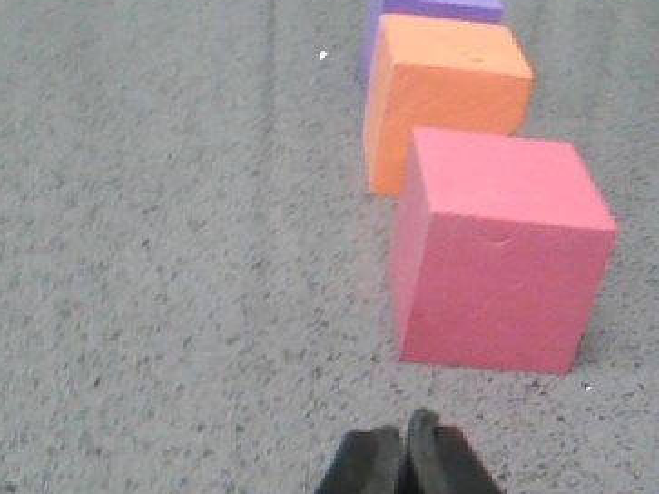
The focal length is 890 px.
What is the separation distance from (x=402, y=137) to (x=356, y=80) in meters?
0.132

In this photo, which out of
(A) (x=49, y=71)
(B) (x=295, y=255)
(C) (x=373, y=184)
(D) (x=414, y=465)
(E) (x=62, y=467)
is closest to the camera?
(D) (x=414, y=465)

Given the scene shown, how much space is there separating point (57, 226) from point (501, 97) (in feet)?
0.596

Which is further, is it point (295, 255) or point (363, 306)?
point (295, 255)

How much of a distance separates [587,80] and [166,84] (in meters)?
0.257

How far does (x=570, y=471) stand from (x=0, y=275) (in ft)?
0.649

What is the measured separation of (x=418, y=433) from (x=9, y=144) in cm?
31.5

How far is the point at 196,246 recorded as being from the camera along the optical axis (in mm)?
340

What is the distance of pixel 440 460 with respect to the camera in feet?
0.350

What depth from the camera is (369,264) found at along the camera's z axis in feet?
1.126

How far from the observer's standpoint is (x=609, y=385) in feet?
0.973

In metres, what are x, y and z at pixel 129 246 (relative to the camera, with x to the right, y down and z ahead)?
(-0.073, 0.000, 0.335)

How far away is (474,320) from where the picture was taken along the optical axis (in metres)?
0.286

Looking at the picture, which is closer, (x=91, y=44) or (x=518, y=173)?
(x=518, y=173)

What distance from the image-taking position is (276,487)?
244 millimetres

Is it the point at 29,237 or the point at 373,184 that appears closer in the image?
the point at 29,237

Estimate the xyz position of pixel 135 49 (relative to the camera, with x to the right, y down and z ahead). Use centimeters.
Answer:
(-10.3, -10.5, 49.3)

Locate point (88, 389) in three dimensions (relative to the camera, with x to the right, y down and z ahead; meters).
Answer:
(-0.071, 0.042, 0.269)

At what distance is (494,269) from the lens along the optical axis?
0.274m

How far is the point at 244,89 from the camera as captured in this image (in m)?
0.467

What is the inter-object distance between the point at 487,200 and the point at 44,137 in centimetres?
21.4

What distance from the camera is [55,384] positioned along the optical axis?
27.0 cm

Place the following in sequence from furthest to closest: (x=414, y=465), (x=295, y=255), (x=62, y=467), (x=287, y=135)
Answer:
(x=287, y=135) > (x=295, y=255) > (x=62, y=467) > (x=414, y=465)
